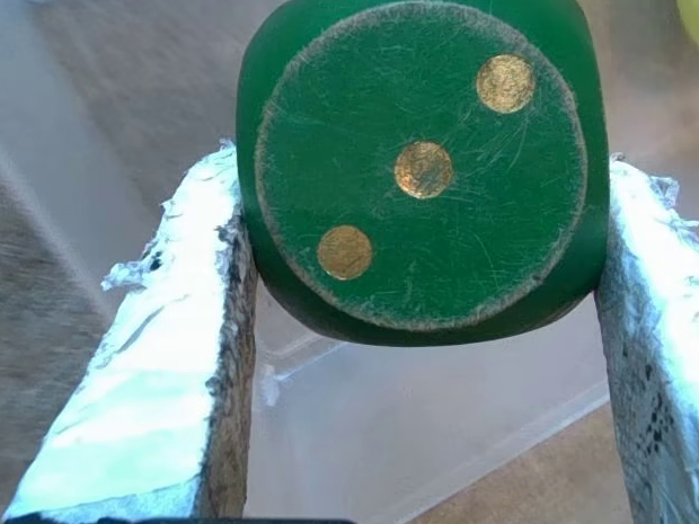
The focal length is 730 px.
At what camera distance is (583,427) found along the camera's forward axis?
1.256 feet

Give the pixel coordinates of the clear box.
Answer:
[112, 101]

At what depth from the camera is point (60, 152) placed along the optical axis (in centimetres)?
23.5

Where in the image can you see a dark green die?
(423, 157)

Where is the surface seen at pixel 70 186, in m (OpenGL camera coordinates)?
(-0.092, 0.025, -0.239)

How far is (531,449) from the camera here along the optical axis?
0.375 metres

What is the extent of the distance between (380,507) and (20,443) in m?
0.164

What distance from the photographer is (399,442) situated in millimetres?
338

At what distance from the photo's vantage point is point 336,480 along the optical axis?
33.3 cm

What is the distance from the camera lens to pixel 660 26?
292 millimetres

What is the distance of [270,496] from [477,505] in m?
0.118

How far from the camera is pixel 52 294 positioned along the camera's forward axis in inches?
9.98

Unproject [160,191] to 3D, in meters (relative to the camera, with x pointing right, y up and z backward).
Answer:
(-0.065, 0.024, -0.249)

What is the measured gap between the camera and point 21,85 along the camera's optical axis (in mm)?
223
